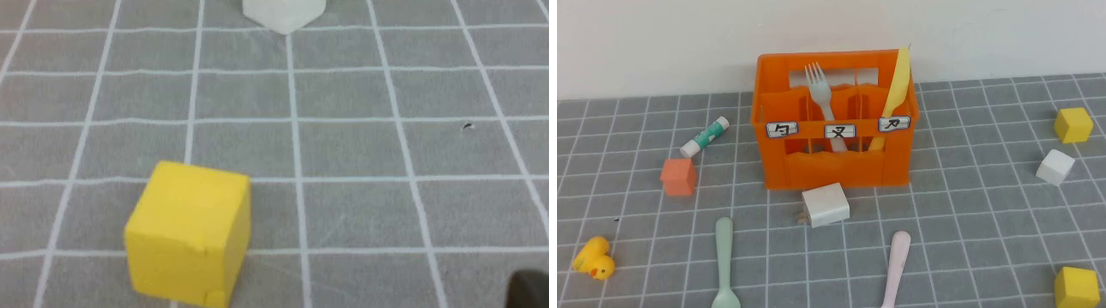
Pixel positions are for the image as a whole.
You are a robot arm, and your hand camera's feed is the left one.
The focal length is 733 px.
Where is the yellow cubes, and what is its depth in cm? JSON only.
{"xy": [188, 233], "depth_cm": 24.0}
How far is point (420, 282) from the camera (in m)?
0.27
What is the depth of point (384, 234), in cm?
28.5
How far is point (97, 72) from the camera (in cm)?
36.7
